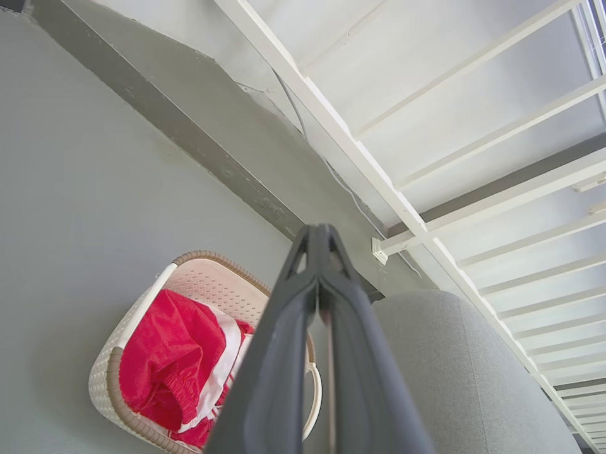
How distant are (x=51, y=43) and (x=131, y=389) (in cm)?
58.1

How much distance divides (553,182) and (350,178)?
56.2 cm

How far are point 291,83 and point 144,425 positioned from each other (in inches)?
24.51

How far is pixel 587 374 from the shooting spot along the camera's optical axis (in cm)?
132.9

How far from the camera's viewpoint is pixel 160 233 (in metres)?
0.54

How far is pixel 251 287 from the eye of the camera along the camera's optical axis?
0.48m

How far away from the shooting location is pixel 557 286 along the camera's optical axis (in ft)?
3.50

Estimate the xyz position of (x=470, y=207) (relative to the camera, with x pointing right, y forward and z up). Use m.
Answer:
(0.465, 0.848, 0.055)

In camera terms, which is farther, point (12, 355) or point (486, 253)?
point (486, 253)

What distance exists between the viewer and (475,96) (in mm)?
867

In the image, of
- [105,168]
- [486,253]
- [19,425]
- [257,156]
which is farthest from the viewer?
[486,253]

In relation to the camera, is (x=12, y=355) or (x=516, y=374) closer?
(x=12, y=355)

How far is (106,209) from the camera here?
1.578ft

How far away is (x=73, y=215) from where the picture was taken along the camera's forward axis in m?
0.44

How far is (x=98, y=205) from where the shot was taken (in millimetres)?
474

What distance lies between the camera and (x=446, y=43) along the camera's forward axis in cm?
77.8

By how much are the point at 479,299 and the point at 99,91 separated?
1238 mm

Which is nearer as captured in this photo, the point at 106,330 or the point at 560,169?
the point at 106,330

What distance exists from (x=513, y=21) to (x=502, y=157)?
15.94 inches

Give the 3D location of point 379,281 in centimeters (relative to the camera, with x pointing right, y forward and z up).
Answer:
(22.9, 93.5, -16.4)

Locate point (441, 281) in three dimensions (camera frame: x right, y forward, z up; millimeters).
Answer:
(589, 1314, -232)

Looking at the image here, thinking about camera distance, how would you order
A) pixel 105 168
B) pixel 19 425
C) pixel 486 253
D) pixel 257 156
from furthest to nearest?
pixel 486 253, pixel 257 156, pixel 105 168, pixel 19 425

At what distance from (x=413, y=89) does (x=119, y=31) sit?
0.73m
